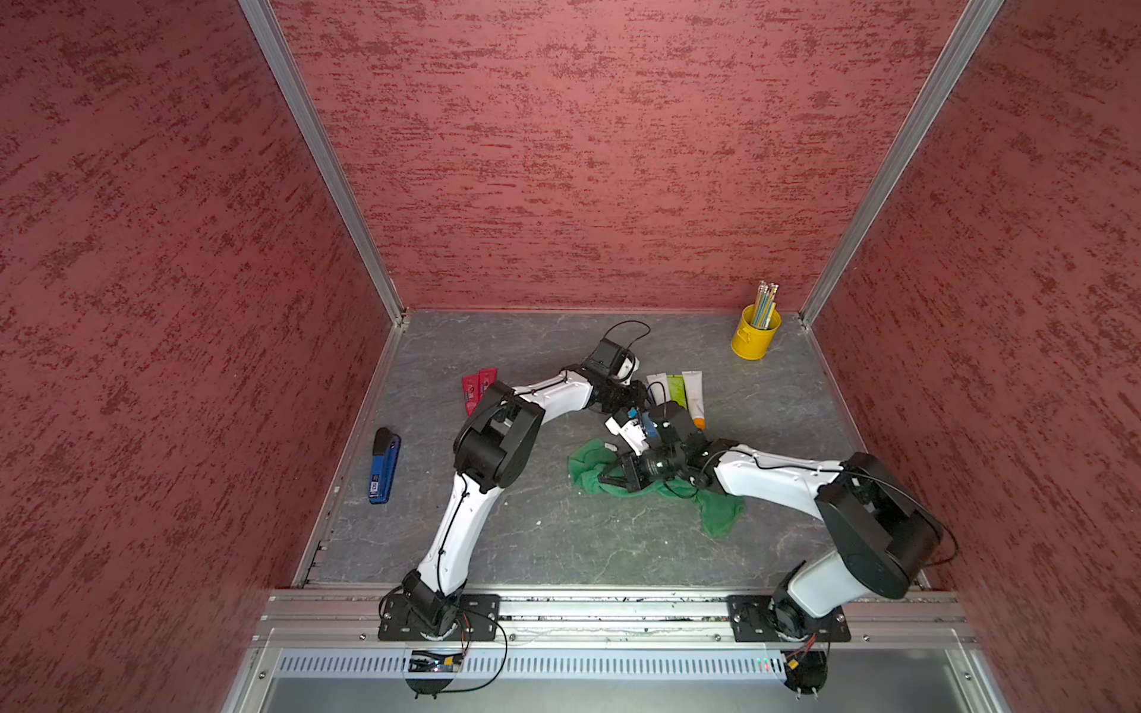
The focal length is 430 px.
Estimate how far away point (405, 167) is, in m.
0.933
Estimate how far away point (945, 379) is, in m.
0.802
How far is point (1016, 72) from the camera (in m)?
0.674
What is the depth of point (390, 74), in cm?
79.9
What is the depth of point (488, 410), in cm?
61.3
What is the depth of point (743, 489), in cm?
61.3
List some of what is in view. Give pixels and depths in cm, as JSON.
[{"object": "aluminium front rail", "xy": [907, 618], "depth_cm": 77.1}, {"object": "bundle of pencils", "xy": [768, 292], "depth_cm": 105.4}, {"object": "yellow cup", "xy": [750, 342], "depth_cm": 108.1}]
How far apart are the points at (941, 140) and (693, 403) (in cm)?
70.1
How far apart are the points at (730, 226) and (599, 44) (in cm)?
49.7
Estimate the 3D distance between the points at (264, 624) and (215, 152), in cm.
78.4
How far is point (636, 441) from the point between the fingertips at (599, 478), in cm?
11.1
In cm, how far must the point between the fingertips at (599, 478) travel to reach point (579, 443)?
14.8
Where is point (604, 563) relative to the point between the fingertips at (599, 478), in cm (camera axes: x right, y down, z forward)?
0.8, 15.5, -2.5
